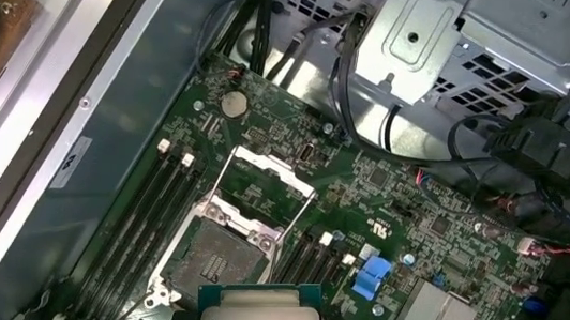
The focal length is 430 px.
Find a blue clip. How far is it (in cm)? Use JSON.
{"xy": [376, 268], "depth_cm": 31.2}
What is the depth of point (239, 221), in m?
0.31
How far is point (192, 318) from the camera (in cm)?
14.4
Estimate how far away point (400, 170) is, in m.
0.32
